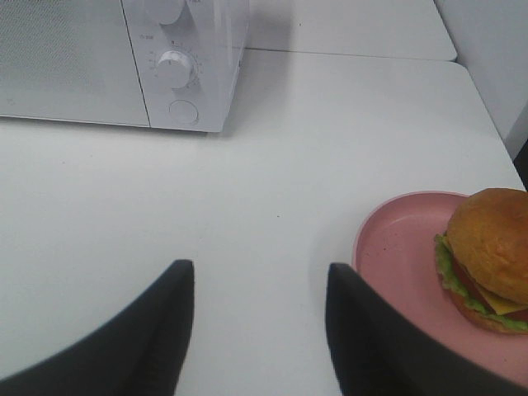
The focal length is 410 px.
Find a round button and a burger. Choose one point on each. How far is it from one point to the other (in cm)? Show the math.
Round button: pixel (184, 111), depth ≈ 49.9 cm
Burger: pixel (481, 251), depth ≈ 32.2 cm
Gap across the image ≈ 29.9 cm
Depth gap = 49.9 − 32.2 = 17.7 cm
Total distance = √(gap across the image² + depth gap²) = √(29.9² + 17.7²) = 34.7 cm
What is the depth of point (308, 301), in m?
0.379
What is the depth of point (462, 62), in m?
0.668
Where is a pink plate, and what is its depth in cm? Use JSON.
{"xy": [394, 243], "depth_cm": 41.4}
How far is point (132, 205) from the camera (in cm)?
46.4
